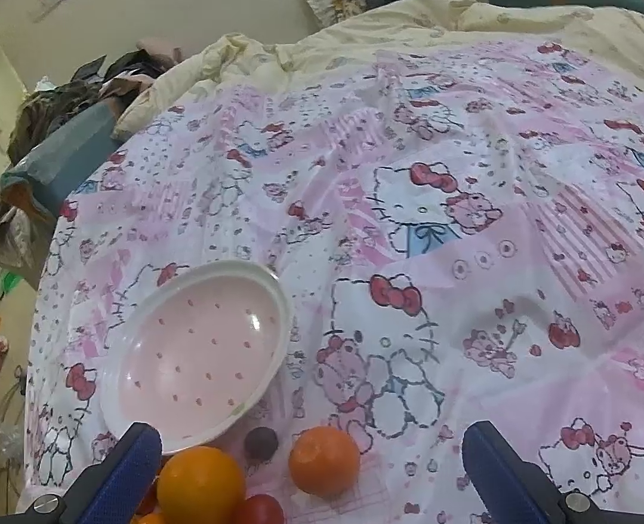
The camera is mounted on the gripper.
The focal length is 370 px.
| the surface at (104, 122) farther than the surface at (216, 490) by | 55 centimeters |
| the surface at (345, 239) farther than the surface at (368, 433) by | 12 centimeters |
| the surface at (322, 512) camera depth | 18 centimeters |
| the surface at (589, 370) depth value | 20 centimeters |
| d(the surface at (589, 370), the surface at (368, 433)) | 16 centimeters |
